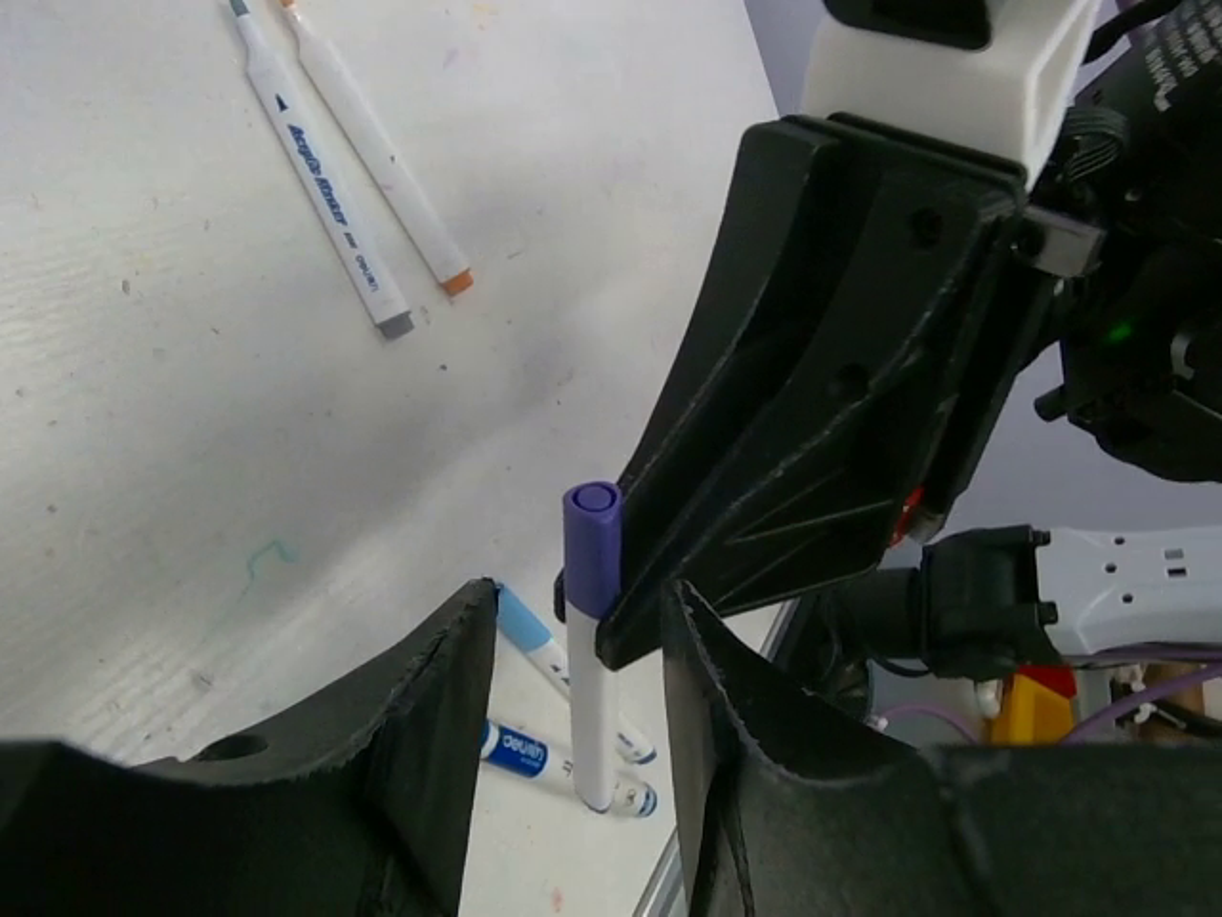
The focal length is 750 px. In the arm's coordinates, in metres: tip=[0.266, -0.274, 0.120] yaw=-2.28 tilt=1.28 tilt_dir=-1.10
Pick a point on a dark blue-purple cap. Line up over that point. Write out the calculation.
Dark blue-purple cap: at (592, 505)
Where the gripper would land: (281, 607)
Offset right in the picture ≈ 0.000 m
Offset up in the picture ≈ 0.016 m
Picture right, in the arm's axes = (cos(yaw), sin(yaw)) = (cos(-2.28), sin(-2.28)) = (-0.651, -0.759)
Picture up, in the arm's axes = (-sin(yaw), cos(yaw)) = (0.759, -0.651)
Move = offset right × picture right + offset up × picture up = 0.000 × (-0.651, -0.759) + 0.016 × (0.759, -0.651) = (0.012, -0.010) m
Target = tip + move = (0.266, -0.274) + (0.012, -0.010) = (0.278, -0.284) m
Distance to move = √(0.012² + (-0.010)²) = 0.016 m
Lined up already (within 0.02 m)? 0.016 < 0.02, so yes
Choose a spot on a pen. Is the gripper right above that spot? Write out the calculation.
Pen: at (520, 621)
Where the gripper would land: (281, 607)
Offset right in the picture ≈ 0.094 m
Offset up in the picture ≈ -0.001 m
Picture right, in the arm's axes = (cos(yaw), sin(yaw)) = (cos(-2.28), sin(-2.28)) = (-0.651, -0.759)
Picture up, in the arm's axes = (-sin(yaw), cos(yaw)) = (0.759, -0.651)
Move = offset right × picture right + offset up × picture up = 0.094 × (-0.651, -0.759) + (-0.001) × (0.759, -0.651) = (-0.062, -0.071) m
Target = tip + move = (0.266, -0.274) + (-0.062, -0.071) = (0.204, -0.345) m
Distance to move = √((-0.062)² + (-0.071)²) = 0.094 m
Lined up (within 0.02 m)? 0.094 ≥ 0.02, so no
